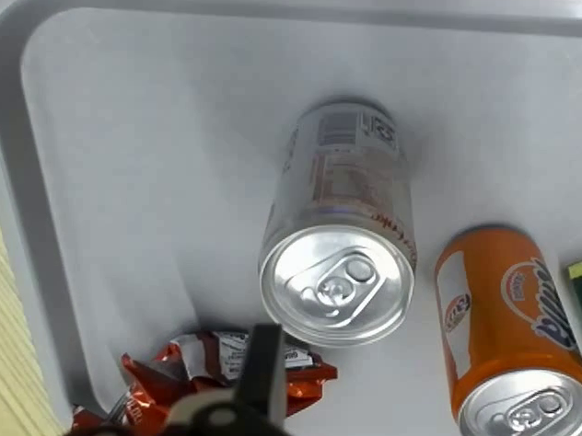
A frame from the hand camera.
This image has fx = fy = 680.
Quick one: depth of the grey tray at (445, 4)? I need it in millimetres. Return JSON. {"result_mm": 258}
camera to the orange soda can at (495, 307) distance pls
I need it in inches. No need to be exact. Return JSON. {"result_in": 11}
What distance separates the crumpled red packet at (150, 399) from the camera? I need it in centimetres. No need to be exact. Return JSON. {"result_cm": 33}
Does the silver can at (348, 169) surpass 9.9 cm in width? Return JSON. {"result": false}
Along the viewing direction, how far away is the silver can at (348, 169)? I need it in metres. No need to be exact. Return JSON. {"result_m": 0.25}
